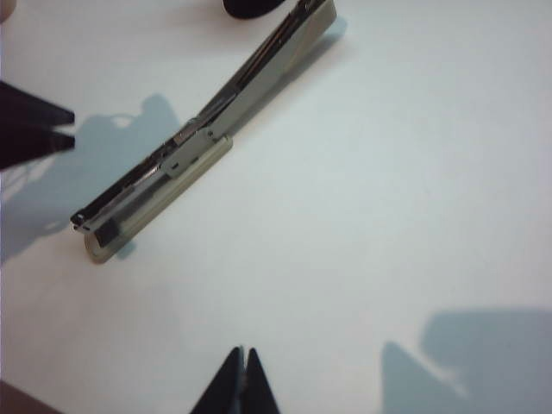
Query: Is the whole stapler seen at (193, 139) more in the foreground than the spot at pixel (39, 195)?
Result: yes
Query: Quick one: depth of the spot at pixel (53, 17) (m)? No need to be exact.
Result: 0.56 m
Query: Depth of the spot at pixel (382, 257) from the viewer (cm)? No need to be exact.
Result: 26 cm
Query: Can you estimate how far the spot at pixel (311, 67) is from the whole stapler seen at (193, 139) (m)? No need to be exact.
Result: 0.12 m
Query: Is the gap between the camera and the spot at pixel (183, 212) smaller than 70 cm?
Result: yes
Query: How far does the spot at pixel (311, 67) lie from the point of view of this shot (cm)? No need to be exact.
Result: 34 cm
